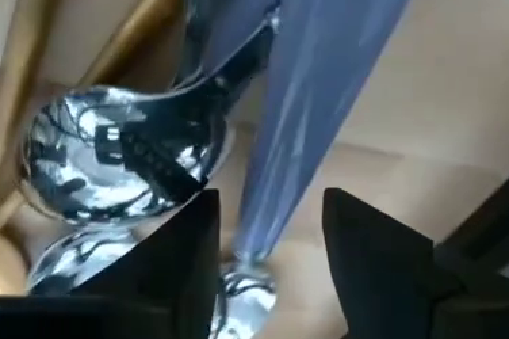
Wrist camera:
- Seen from my wrist camera, is the silver bowl at [125, 153] above or below my line, and how far?
- up by 0.8 inches
- Is the silver bowl at [125, 153] leftward or rightward of the gripper?
- left
